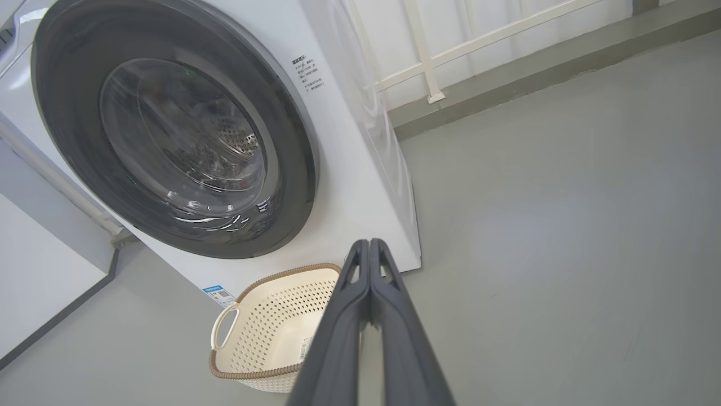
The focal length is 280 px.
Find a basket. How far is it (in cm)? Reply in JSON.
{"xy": [279, 308], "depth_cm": 66.2}
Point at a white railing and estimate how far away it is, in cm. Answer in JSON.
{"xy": [532, 20], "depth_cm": 100.6}
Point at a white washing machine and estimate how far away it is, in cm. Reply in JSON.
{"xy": [199, 106], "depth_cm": 45.7}
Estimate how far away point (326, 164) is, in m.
0.468
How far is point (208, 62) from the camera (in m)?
0.358
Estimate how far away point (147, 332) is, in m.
0.921
